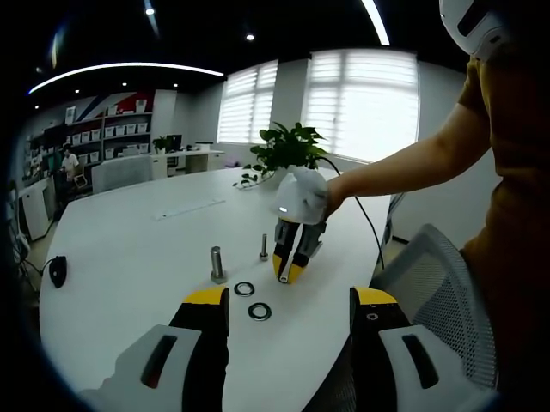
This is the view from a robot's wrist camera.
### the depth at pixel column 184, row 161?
Roughly 236.4 centimetres.

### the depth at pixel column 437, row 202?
Roughly 158.1 centimetres.

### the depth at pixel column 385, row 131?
Roughly 188.6 centimetres.

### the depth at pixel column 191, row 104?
Roughly 427.6 centimetres.

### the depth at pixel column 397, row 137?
Roughly 180.7 centimetres.

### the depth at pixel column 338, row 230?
Roughly 57.1 centimetres.

